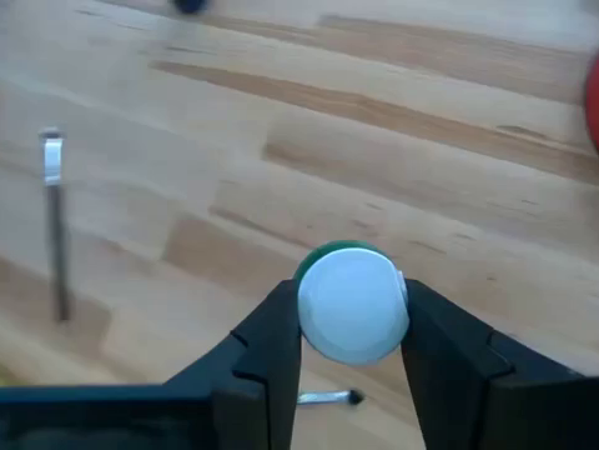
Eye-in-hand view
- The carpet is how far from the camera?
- not visible
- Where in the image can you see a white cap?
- (353, 304)
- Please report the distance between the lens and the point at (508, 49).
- about 25.5 cm
